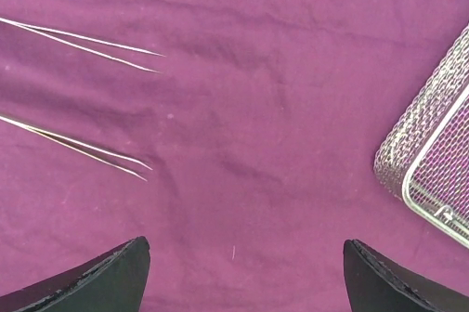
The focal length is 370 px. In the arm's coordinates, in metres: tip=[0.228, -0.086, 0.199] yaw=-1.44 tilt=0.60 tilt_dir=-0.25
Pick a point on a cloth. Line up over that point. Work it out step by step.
Cloth: pixel (287, 78)
Where the gripper would land: (205, 155)
Gap right in the image ≈ 0.072 m
Gap up in the image ≈ 0.063 m
Image right, in the arm's axes = (cos(yaw), sin(yaw)) = (cos(-1.44), sin(-1.44)) = (0.130, -0.991)
Image up, in the arm's axes = (-sin(yaw), cos(yaw)) = (0.991, 0.130)
Move = gap right × image right + gap up × image up = 0.072 × (0.130, -0.991) + 0.063 × (0.991, 0.130) = (0.072, -0.063) m
New position = tip + move = (0.228, -0.086) + (0.072, -0.063) = (0.300, -0.149) m
Length of the move = √(0.072² + (-0.063)²) = 0.096 m
Lined up to begin with (within 0.02 m)? 0.096 ≥ 0.02, so no
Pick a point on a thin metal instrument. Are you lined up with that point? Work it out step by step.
Thin metal instrument: pixel (62, 139)
Where the gripper would land: (205, 155)
Gap right in the image ≈ -0.112 m
Gap up in the image ≈ 0.019 m
Image right, in the arm's axes = (cos(yaw), sin(yaw)) = (cos(-1.44), sin(-1.44)) = (0.130, -0.991)
Image up, in the arm's axes = (-sin(yaw), cos(yaw)) = (0.991, 0.130)
Move = gap right × image right + gap up × image up = -0.112 × (0.130, -0.991) + 0.019 × (0.991, 0.130) = (0.004, 0.113) m
New position = tip + move = (0.228, -0.086) + (0.004, 0.113) = (0.232, 0.027) m
Length of the move = √(0.004² + 0.113²) = 0.113 m
Lined up (within 0.02 m)? 0.113 ≥ 0.02, so no
